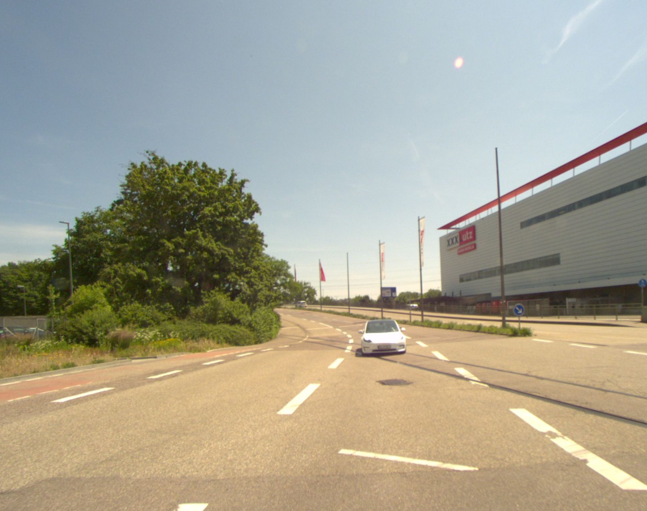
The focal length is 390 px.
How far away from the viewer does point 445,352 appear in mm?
14740

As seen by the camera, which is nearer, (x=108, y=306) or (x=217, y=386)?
(x=217, y=386)

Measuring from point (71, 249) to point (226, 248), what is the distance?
112 feet

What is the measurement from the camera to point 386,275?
5453 cm

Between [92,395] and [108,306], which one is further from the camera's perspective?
[108,306]

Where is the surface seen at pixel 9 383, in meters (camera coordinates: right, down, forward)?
(-8.55, 3.62, 11.33)

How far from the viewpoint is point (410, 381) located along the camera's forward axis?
9185 mm

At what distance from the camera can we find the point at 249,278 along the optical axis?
30.9 meters

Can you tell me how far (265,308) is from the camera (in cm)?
2996

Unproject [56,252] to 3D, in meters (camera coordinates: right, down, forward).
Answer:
(-31.92, 0.15, 51.94)

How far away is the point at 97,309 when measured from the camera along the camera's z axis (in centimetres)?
2478

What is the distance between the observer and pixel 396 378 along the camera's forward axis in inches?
383

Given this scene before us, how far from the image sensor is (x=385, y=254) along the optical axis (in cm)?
5402

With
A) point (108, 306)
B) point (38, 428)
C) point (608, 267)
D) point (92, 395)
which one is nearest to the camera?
point (38, 428)

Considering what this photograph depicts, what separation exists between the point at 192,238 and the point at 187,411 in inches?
869

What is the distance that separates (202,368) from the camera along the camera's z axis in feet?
44.2

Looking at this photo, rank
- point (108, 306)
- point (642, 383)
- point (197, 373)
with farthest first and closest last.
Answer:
point (108, 306) → point (197, 373) → point (642, 383)

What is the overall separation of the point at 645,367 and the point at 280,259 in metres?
46.3

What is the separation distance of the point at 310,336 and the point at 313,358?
63.0 ft

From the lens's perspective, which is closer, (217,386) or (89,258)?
(217,386)

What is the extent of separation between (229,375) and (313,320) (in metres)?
49.6

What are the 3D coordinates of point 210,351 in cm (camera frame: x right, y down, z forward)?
(-618, 541, 2179)

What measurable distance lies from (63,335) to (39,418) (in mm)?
17045
